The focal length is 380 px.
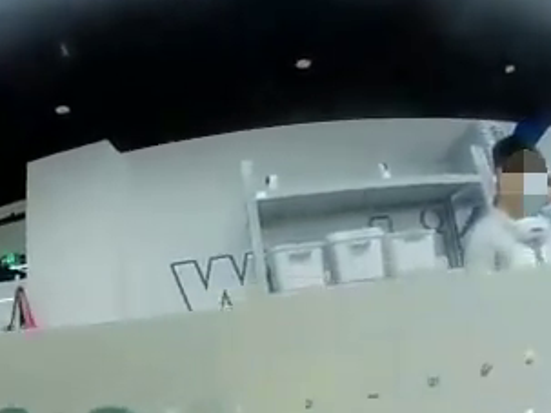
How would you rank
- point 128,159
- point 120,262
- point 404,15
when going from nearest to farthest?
point 404,15
point 120,262
point 128,159

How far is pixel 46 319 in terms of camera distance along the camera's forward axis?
2.329m

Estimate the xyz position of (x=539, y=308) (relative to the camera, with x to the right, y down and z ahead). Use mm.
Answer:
(124, 37, 143)

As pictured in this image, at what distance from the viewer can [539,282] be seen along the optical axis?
0.147 metres

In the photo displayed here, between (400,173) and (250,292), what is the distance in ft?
4.881

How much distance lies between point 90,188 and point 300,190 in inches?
63.59

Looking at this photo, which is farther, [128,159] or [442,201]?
[128,159]

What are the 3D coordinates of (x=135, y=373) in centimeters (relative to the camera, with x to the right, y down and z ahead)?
(-5.3, 6.3, 13.0)

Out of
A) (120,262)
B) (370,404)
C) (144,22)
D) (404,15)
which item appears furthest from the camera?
(120,262)

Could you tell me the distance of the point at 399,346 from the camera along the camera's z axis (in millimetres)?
136

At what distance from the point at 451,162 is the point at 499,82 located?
0.847 meters

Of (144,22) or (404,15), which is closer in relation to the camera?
(144,22)

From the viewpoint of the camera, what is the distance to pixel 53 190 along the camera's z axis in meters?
2.660

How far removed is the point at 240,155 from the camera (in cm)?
290.9

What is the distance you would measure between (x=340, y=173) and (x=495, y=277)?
109.90 inches

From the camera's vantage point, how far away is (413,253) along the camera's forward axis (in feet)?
6.850

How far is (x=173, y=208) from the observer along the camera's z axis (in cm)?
275.9

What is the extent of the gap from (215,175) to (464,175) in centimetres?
175.8

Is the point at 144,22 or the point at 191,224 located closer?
the point at 144,22

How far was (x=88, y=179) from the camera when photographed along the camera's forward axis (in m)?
2.714

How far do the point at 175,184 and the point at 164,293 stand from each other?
32.26 inches

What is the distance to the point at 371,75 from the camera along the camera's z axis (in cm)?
261.6

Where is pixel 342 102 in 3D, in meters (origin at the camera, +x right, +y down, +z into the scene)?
(0.529, -0.810, 2.881)
